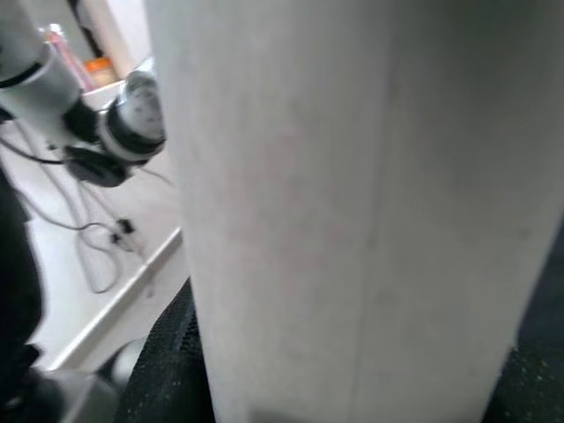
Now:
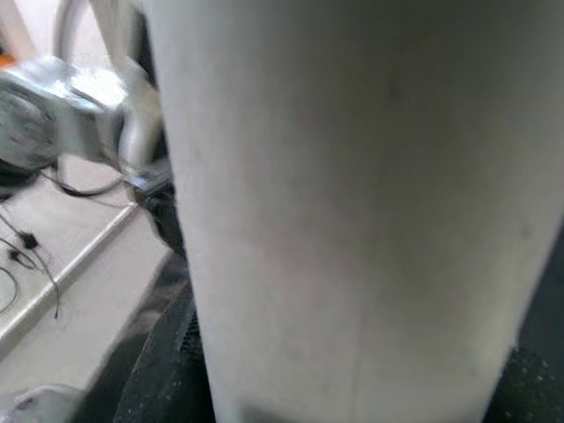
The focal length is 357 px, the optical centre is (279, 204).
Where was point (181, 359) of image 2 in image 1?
on the gripper
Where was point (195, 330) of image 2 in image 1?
on the gripper
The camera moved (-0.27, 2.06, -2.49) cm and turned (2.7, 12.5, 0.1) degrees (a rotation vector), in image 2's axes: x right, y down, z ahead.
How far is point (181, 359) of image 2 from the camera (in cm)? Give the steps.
In image 1: it moves with the camera, so can't triangulate
Depth by eye ≈ 6.1 cm
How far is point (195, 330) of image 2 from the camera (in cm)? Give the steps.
In image 1: it moves with the camera, so can't triangulate
Depth by eye ≈ 6.5 cm
